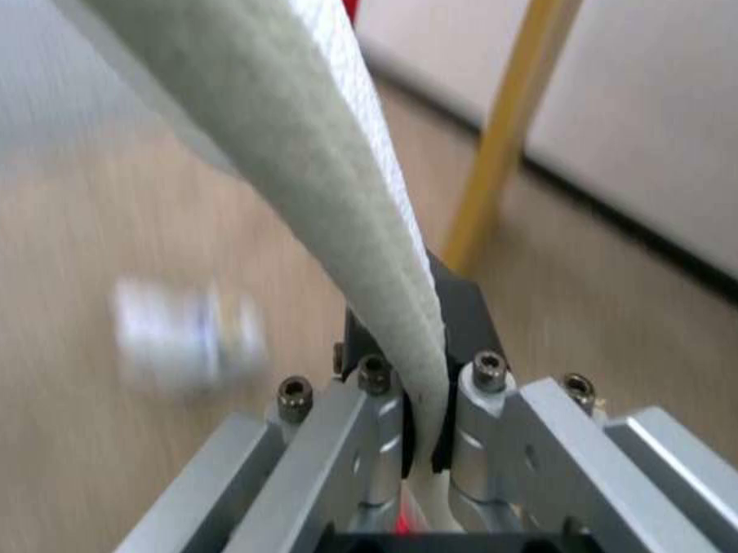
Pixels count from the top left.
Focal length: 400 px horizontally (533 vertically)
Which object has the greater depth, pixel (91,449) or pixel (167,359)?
pixel (167,359)
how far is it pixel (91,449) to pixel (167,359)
roughly 0.081 m
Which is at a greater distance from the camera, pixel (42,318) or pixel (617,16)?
pixel (617,16)
